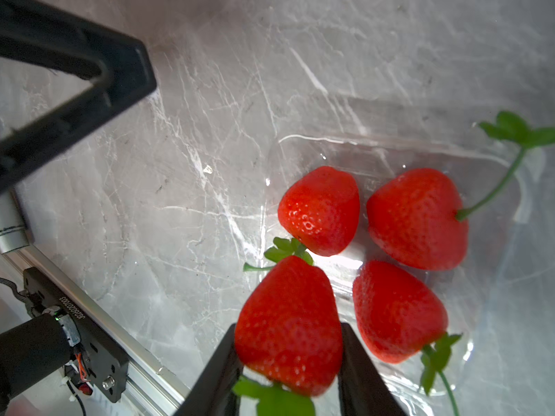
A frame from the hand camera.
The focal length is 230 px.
Guess how far the surface at (x=272, y=154) is from the lens. Give it in centimeters.
14.6 centimetres
At which pixel can you see the table, and how far away, in centimeters?
(x=181, y=127), 17.6 centimetres
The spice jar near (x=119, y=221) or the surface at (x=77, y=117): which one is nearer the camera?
Not in the image
